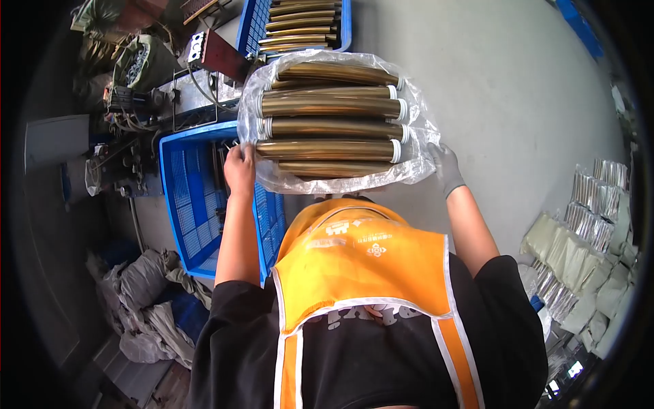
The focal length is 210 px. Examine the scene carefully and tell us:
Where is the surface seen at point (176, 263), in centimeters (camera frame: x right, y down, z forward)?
(-155.8, 67.4, 165.6)

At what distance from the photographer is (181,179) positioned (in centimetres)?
100.7

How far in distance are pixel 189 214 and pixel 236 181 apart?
3.074 ft

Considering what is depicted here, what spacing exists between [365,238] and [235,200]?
0.278 metres

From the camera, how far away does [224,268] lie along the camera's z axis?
0.355m

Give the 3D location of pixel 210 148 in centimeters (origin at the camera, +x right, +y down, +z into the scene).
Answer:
(-81.7, -34.8, 125.7)

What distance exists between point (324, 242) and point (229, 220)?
0.758 feet

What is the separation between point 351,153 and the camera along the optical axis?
1.724 ft

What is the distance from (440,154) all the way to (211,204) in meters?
1.424

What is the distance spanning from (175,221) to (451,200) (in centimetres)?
125.9

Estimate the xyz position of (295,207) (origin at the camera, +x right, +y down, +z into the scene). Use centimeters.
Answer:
(-21.6, 6.1, 136.3)

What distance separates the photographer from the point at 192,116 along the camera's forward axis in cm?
99.1

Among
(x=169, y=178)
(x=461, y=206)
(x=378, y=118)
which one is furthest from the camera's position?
(x=169, y=178)

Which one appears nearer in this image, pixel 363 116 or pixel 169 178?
pixel 363 116

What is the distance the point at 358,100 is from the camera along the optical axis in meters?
0.494

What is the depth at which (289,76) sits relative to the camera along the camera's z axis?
55.5 cm

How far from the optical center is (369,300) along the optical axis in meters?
0.162

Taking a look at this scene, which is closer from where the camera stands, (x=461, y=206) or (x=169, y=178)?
(x=461, y=206)

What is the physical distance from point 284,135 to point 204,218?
107.3 centimetres

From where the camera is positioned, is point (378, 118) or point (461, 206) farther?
point (378, 118)

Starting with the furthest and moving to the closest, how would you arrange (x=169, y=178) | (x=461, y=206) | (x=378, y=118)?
(x=169, y=178)
(x=378, y=118)
(x=461, y=206)

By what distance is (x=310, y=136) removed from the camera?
530 millimetres

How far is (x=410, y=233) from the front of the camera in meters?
0.293
